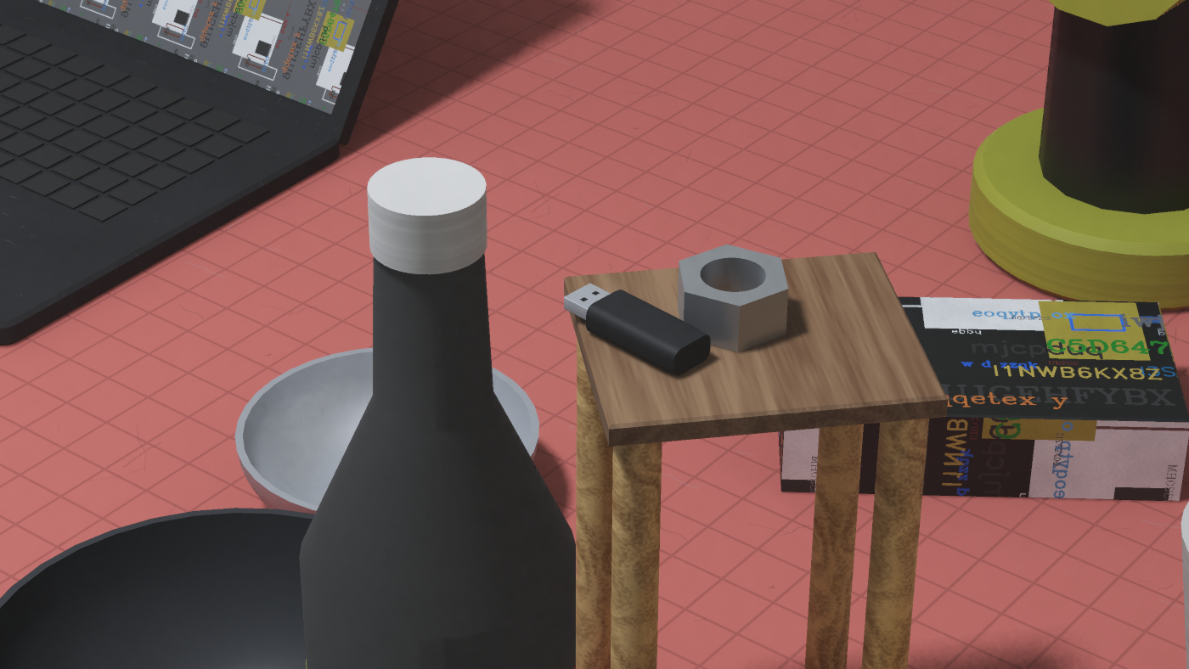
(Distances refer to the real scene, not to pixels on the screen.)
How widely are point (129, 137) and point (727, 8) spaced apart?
342 millimetres

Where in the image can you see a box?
(1037, 403)

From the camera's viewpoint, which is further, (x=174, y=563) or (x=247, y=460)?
(x=247, y=460)

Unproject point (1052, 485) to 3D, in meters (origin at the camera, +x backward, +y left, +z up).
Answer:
(-1.084, -0.182, -0.060)

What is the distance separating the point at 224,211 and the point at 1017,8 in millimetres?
464

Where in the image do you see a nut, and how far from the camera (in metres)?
[734,296], 0.832 metres

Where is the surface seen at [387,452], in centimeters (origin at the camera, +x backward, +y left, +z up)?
(-71.3, 5.4, -3.1)

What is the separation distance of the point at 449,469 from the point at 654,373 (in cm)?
13.1

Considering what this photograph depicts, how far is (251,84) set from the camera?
1.344 metres

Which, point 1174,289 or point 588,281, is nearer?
point 588,281

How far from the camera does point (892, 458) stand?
83.0 cm

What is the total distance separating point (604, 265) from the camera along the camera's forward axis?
4.065 feet

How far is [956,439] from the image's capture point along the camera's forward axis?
107.4 centimetres

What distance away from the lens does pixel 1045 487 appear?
3.561 feet

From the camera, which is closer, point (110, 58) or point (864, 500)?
point (864, 500)

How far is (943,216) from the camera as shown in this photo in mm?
1278

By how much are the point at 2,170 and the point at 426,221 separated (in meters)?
0.655

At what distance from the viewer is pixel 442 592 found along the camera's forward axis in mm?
716

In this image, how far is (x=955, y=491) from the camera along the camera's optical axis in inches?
42.82
